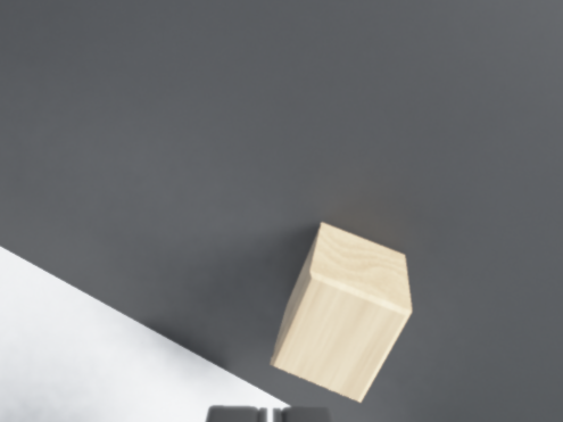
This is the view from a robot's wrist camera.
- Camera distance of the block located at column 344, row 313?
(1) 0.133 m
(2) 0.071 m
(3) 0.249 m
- 1
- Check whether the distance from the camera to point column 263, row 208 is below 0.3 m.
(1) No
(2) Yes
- 2
